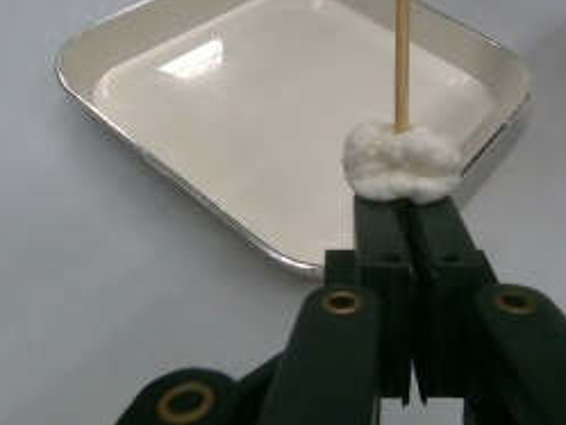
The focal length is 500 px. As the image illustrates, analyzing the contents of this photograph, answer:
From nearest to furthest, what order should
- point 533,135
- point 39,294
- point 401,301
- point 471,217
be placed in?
point 401,301, point 39,294, point 471,217, point 533,135

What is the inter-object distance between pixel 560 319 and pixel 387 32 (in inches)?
8.12

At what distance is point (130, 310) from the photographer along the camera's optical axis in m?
0.152

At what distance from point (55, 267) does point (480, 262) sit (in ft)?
0.430

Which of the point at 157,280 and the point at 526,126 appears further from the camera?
the point at 526,126

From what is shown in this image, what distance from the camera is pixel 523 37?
0.250m

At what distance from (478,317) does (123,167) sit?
0.148 meters

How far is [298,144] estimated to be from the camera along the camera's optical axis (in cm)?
19.2

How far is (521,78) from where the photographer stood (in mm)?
201

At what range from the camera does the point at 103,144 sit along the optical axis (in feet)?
0.626

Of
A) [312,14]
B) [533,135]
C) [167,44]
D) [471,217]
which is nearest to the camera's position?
[471,217]

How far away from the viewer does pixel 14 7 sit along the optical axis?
0.238m

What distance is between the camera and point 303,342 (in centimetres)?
6.4

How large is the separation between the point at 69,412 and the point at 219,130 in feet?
0.350

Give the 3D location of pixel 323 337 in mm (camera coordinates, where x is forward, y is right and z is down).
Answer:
(65, 6, 16)

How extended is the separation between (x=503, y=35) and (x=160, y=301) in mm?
220

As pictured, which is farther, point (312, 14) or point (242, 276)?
point (312, 14)

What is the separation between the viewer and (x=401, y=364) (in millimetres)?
78

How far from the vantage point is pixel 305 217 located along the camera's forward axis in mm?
172

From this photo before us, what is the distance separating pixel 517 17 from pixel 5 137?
257 millimetres

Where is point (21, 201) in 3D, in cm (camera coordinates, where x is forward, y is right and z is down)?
(17.4, -8.5, -0.4)

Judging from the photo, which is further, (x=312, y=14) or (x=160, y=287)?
(x=312, y=14)

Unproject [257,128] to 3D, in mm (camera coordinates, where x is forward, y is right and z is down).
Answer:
(197, -9, -33)
